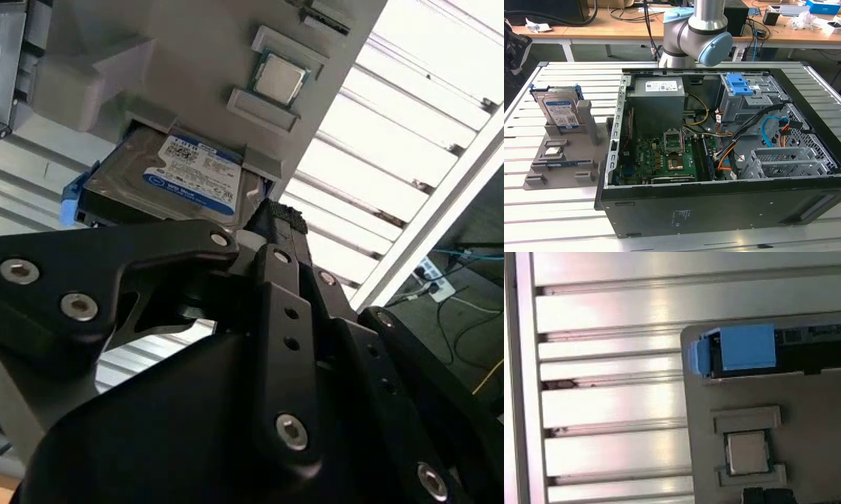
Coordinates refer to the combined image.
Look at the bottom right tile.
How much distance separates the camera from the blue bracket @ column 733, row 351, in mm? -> 214 millimetres
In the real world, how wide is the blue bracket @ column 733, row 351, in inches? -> 1.0 inches
